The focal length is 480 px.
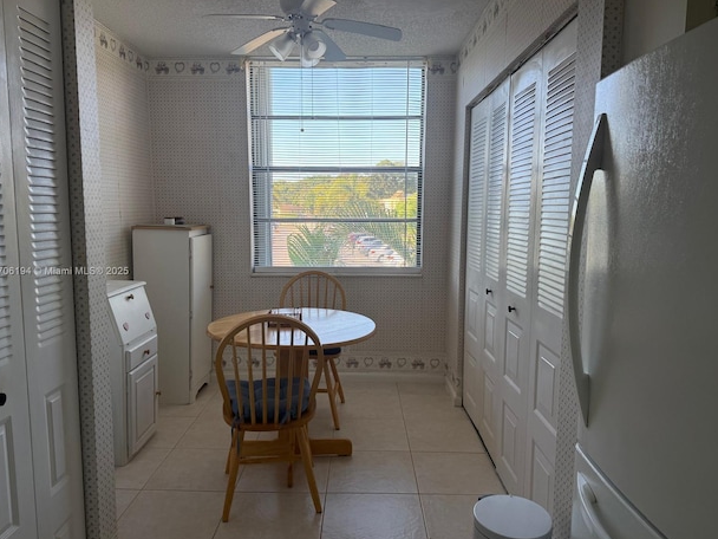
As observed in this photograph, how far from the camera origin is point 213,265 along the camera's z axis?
152 inches

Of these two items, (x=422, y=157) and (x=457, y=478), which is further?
(x=422, y=157)

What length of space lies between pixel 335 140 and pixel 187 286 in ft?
5.29

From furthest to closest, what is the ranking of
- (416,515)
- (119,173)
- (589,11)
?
(119,173)
(416,515)
(589,11)

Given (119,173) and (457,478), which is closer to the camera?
(457,478)

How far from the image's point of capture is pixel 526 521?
1.55m

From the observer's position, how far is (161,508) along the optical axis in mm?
2277

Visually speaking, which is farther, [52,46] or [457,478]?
[457,478]

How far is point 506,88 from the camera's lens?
2.57m

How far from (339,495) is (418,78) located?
3016mm

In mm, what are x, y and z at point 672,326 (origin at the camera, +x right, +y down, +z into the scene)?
(468, 85, 725)

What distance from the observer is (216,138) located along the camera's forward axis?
3780mm

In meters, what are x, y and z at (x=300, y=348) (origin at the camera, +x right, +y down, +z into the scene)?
(-0.27, 0.36, 2.22)

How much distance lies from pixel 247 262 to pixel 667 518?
3456mm

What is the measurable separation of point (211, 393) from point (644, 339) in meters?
3.41

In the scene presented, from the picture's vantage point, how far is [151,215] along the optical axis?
12.5ft

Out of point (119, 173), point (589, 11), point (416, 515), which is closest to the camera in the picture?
point (589, 11)

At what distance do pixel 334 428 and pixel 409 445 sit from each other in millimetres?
492

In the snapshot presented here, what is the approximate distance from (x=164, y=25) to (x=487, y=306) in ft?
8.70

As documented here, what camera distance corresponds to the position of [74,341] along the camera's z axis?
1.68 meters

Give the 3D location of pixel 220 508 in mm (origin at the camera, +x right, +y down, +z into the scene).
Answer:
(-654, 1126, 2269)

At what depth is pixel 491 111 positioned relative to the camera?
2821 millimetres

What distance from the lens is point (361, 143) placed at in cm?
387
